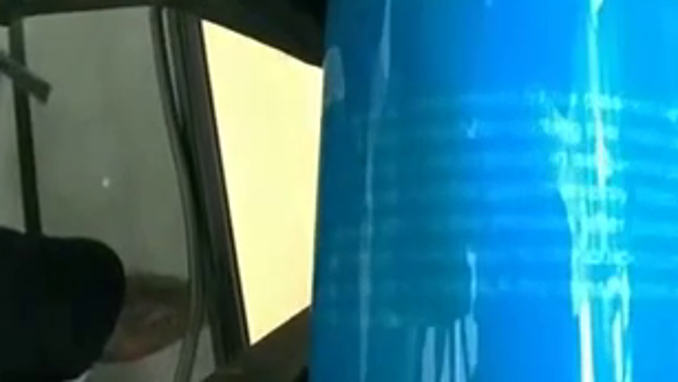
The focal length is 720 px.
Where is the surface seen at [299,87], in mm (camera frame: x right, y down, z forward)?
(-15, -42, 296)

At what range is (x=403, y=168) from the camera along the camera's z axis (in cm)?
6.7

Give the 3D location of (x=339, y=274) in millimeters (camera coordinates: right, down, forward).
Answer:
(0, 8, 71)

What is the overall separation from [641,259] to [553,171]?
0.011 metres

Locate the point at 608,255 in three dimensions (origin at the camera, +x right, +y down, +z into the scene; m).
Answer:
(0.024, 0.006, 0.060)

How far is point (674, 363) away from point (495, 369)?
1.7 cm

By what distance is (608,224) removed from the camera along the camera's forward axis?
61 millimetres

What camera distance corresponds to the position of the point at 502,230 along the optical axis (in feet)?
0.202

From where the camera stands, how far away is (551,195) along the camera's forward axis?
61 millimetres

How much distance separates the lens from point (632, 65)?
0.064 metres

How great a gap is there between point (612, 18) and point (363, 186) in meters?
0.028

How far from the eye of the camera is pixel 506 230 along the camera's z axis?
0.202 feet

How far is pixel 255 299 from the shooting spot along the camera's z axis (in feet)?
0.980

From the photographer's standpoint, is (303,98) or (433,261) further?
(303,98)

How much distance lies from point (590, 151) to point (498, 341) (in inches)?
0.74

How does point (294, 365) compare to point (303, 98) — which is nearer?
point (294, 365)

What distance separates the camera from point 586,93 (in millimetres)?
63

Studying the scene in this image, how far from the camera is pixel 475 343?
61mm

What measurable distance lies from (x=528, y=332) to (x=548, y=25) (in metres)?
0.028

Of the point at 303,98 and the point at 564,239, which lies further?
the point at 303,98
